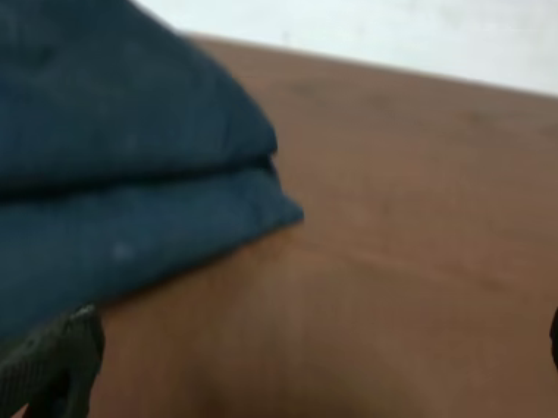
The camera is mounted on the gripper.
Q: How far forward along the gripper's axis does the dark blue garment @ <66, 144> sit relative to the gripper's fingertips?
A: 12.8 centimeters
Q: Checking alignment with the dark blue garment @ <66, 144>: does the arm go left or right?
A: left
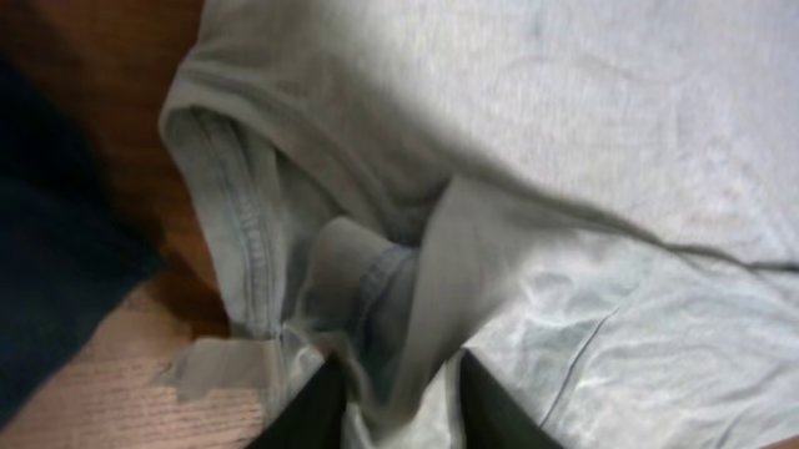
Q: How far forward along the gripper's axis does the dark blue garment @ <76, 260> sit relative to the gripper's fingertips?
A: 2.5 centimeters
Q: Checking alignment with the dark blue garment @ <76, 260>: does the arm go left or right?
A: left
